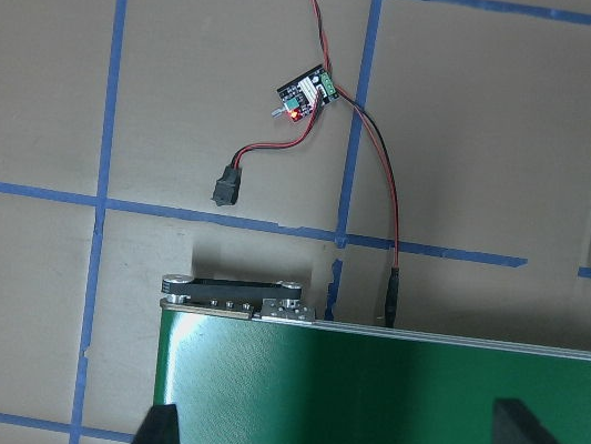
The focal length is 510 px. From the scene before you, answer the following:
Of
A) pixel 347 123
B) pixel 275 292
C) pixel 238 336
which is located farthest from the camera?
pixel 347 123

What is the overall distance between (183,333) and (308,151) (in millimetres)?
207

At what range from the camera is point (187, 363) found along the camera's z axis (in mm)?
439

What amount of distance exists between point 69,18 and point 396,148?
1.112ft

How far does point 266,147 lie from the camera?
0.502 metres

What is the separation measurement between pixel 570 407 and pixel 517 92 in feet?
0.948

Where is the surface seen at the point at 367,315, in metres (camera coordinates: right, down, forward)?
(0.072, 0.094, 0.514)

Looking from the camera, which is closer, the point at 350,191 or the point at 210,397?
the point at 210,397

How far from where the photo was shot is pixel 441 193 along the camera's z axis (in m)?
0.504

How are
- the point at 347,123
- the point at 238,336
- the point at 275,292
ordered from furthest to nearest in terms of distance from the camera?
the point at 347,123
the point at 275,292
the point at 238,336

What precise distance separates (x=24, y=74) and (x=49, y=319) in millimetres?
243

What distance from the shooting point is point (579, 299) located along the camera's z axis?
20.09 inches

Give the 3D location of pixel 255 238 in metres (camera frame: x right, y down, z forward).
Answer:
(-0.040, 0.016, 0.509)

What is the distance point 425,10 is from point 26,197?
42.8 cm

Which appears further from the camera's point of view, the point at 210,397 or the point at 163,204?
the point at 163,204

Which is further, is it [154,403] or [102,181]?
[102,181]

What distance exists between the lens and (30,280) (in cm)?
51.5

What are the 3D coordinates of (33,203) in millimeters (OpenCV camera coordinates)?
(-260, -18, 509)

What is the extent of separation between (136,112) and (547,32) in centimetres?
40.0

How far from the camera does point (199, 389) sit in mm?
440

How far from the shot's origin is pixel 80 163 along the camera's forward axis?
1.658ft

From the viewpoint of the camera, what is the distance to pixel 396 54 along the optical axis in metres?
0.494

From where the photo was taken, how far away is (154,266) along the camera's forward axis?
51.3cm
